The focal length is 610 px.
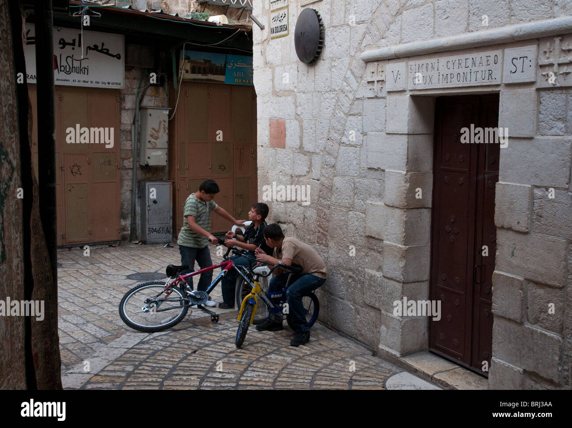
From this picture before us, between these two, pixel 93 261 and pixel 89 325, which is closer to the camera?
pixel 89 325

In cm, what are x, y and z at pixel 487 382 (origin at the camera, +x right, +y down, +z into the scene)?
(162, 135, 487)

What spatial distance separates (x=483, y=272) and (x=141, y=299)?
369 centimetres

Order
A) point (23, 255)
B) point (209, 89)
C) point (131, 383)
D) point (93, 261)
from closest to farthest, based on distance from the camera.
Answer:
1. point (23, 255)
2. point (131, 383)
3. point (93, 261)
4. point (209, 89)

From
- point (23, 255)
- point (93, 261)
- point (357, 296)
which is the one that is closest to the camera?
point (23, 255)

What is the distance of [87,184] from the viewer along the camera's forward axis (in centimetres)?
1069

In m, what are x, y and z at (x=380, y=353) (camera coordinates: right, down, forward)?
(0.89, 1.31, 5.72)

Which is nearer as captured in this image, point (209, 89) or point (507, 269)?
point (507, 269)

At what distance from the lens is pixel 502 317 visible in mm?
4448

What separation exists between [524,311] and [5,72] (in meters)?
3.57

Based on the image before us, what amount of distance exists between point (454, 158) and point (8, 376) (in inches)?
153

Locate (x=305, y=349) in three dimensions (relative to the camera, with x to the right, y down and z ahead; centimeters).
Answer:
(19, 132, 592)

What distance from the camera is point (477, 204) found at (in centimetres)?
503

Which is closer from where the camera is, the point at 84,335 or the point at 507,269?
the point at 507,269

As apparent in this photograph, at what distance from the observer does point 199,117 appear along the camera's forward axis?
11737 mm

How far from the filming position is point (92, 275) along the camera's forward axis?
896 cm

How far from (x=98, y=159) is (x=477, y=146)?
25.0ft

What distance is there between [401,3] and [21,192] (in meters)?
3.70

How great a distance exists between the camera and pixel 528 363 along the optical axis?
4.23 m

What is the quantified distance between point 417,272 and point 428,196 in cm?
70

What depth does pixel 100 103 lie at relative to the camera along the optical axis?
420 inches

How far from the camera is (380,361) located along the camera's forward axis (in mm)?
5643

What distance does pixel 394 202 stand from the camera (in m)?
5.47
